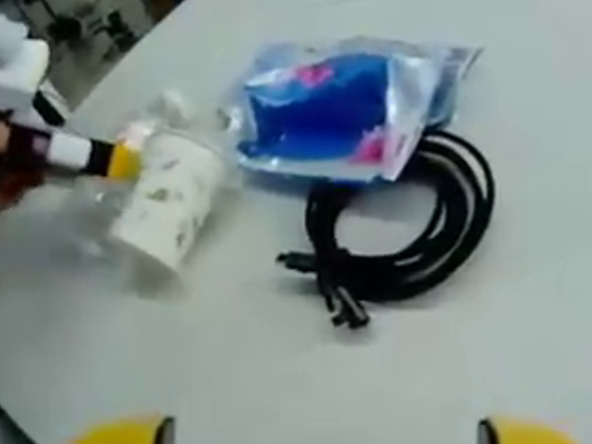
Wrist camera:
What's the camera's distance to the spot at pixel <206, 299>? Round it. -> 25 centimetres
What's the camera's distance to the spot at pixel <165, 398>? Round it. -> 22 centimetres
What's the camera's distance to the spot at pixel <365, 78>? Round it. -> 23 centimetres
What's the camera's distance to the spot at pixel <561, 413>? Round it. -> 13 centimetres
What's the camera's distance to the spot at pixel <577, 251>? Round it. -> 17 centimetres
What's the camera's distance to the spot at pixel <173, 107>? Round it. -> 38 centimetres
